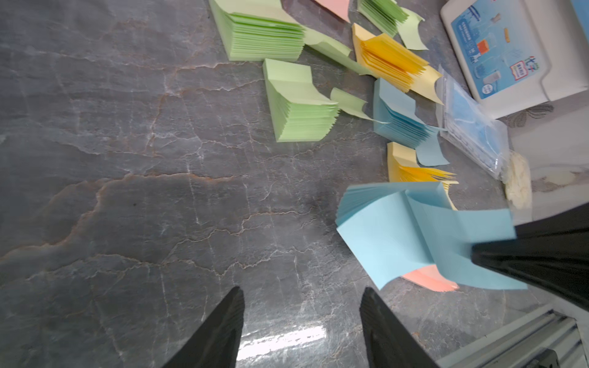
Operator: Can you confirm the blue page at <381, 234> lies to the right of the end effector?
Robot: yes
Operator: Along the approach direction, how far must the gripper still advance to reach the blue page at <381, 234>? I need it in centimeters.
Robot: 5.8
